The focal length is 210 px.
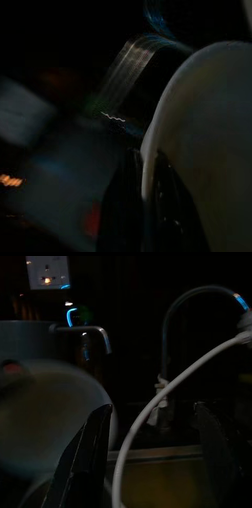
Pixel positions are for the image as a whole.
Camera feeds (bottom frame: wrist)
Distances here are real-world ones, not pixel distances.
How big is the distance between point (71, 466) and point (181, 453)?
15.58 inches

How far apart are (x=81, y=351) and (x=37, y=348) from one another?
0.293 ft

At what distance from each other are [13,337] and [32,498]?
25.6cm

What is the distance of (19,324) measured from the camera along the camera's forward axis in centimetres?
32.9

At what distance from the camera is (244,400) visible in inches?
18.80

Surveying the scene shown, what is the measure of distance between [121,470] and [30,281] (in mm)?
415

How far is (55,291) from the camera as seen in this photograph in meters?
0.456

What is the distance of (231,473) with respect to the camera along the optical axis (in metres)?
0.068

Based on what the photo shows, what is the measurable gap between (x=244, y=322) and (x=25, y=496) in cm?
45.1

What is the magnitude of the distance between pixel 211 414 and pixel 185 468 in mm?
374

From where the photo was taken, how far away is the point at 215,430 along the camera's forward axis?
81mm

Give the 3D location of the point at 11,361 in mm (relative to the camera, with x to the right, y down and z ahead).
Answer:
(-176, -32, 337)

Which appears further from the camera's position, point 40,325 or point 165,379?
point 165,379

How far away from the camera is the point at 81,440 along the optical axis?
0.257ft

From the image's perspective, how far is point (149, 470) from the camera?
415mm

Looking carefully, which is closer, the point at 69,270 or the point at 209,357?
the point at 209,357

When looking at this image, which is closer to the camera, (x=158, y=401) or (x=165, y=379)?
(x=158, y=401)

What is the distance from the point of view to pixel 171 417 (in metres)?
0.416

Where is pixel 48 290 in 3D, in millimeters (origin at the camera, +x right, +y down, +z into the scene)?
(-164, -194, 455)

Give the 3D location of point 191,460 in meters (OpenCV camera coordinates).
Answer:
(0.131, 0.156, 0.417)

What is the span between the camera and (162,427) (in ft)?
1.529
